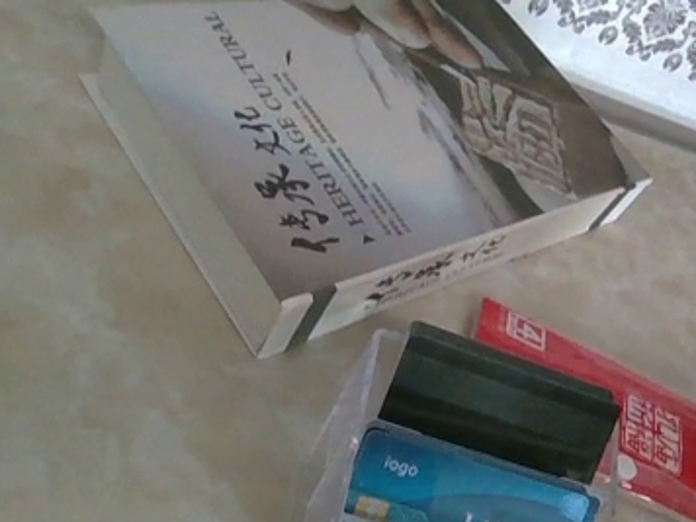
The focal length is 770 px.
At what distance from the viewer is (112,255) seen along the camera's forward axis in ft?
1.08

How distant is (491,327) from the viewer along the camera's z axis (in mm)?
369

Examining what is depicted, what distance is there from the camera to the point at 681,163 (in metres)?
0.56

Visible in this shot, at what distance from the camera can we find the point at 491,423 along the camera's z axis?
0.893ft

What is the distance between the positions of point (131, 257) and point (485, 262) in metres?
0.17

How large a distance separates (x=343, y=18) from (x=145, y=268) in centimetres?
18.5

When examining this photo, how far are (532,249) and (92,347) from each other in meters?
0.24

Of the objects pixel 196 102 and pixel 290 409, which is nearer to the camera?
pixel 290 409

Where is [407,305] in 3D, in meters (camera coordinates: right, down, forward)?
(0.029, 0.022, 0.370)

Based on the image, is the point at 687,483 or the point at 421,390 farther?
the point at 687,483

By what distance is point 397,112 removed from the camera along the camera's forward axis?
0.40 meters

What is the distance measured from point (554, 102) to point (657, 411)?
195 mm

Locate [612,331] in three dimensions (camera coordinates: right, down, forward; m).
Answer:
(0.147, 0.039, 0.414)

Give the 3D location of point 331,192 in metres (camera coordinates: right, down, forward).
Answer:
(-0.007, -0.030, 0.341)

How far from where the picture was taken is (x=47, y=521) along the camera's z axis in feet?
0.84

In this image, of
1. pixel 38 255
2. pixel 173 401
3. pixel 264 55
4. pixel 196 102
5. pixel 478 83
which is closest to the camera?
pixel 173 401

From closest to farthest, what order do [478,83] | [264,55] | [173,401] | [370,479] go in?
[370,479] → [173,401] → [264,55] → [478,83]

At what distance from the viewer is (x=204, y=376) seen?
0.31 meters

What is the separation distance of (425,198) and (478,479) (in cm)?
14.8

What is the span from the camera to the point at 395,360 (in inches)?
10.59

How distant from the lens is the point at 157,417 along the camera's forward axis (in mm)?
291

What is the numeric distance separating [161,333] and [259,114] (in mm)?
108

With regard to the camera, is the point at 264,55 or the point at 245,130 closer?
the point at 245,130
